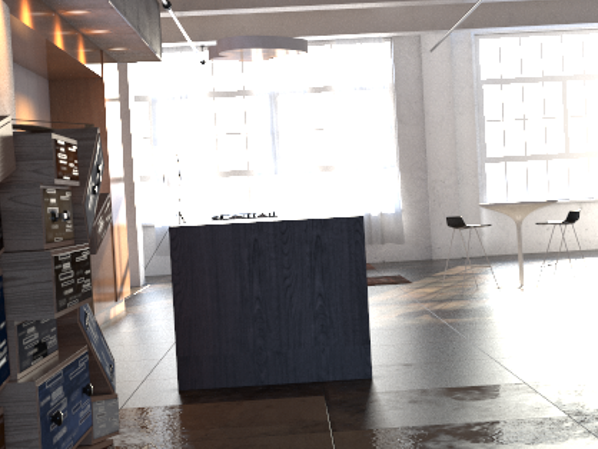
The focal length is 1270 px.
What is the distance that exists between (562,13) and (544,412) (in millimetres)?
13366

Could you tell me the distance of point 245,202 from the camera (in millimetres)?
21275

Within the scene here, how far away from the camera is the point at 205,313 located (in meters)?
7.45

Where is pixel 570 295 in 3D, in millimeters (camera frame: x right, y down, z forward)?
(2686, 701, 12421)

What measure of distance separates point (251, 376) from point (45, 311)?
4.72 m

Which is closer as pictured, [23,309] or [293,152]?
[23,309]

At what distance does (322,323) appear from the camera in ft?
24.5

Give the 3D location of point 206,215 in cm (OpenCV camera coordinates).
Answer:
(-151, -15, 2099)

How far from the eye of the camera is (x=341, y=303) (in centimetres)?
745

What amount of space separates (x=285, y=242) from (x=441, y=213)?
1385 centimetres

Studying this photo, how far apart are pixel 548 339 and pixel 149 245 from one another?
13.0m

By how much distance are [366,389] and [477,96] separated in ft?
48.8

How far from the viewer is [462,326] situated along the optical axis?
33.0ft

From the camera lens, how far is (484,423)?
5.74 meters

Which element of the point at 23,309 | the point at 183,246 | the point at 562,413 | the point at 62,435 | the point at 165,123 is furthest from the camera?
the point at 165,123

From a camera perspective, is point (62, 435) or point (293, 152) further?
point (293, 152)

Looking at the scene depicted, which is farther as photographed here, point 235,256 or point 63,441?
point 235,256

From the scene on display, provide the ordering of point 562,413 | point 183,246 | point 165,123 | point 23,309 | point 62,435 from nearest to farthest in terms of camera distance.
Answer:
point 23,309, point 62,435, point 562,413, point 183,246, point 165,123

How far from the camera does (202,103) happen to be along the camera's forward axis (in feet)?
69.3

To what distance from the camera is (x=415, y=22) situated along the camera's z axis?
18.4 m

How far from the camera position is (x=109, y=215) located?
12.2 ft

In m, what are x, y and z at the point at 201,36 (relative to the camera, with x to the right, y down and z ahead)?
(-1.41, -2.71, 18.37)

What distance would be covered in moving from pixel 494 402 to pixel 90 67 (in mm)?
6953
